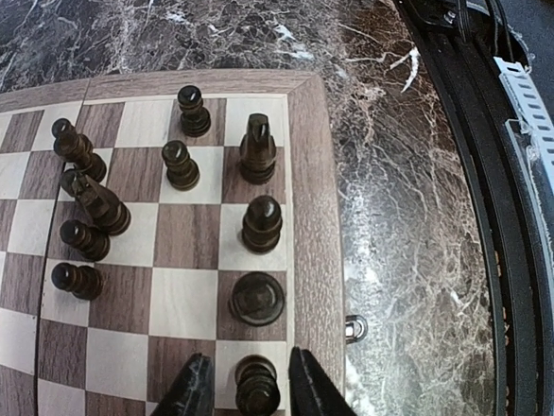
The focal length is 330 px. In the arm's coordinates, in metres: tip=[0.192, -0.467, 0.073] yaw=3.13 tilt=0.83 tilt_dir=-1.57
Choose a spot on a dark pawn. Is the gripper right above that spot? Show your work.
Dark pawn: pixel (82, 281)
Going straight down, the gripper lands at: (251, 362)
Error right in the image ≈ -0.069 m
Error up in the image ≈ 0.028 m
Image right, in the arm's axes = (cos(yaw), sin(yaw)) = (cos(3.13), sin(3.13)) = (-1.000, 0.012)
Image up, in the arm's axes = (-sin(yaw), cos(yaw)) = (-0.012, -1.000)
Move = error right × image right + error up × image up = -0.069 × (-1.000, 0.012) + 0.028 × (-0.012, -1.000) = (0.069, -0.029) m
Target = tip + move = (0.192, -0.467) + (0.069, -0.029) = (0.261, -0.496) m
Length of the move = √(0.069² + (-0.029)²) = 0.075 m
Lined up (within 0.02 m)? 0.075 ≥ 0.02, so no
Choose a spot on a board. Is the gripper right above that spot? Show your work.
Board: pixel (55, 355)
Going straight down, the gripper lands at: (251, 362)
Error right in the image ≈ -0.093 m
Error up in the image ≈ -0.007 m, after correcting for the viewing angle (in raw pixels, the point is above the landing spot)
Image right, in the arm's axes = (cos(yaw), sin(yaw)) = (cos(3.13), sin(3.13)) = (-1.000, 0.012)
Image up, in the arm's axes = (-sin(yaw), cos(yaw)) = (-0.012, -1.000)
Move = error right × image right + error up × image up = -0.093 × (-1.000, 0.012) + (-0.007) × (-0.012, -1.000) = (0.093, 0.006) m
Target = tip + move = (0.192, -0.467) + (0.093, 0.006) = (0.285, -0.461) m
Length of the move = √(0.093² + 0.006²) = 0.093 m
Lined up (within 0.02 m)? 0.093 ≥ 0.02, so no
